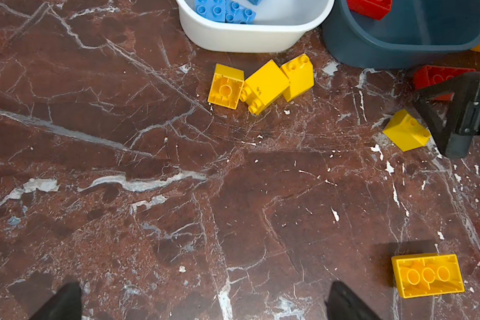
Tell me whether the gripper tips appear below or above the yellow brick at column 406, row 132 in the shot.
In the shot, the gripper tips are below the yellow brick at column 406, row 132.

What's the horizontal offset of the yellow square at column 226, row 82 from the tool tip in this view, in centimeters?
About 2.5 cm right.

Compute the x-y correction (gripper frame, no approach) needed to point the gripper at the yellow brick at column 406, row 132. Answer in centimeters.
Move 21.4 cm right and 4.9 cm down.

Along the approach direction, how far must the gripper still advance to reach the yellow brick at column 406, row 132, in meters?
That'd be 0.211 m.

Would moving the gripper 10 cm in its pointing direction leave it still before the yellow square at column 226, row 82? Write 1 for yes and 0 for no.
1

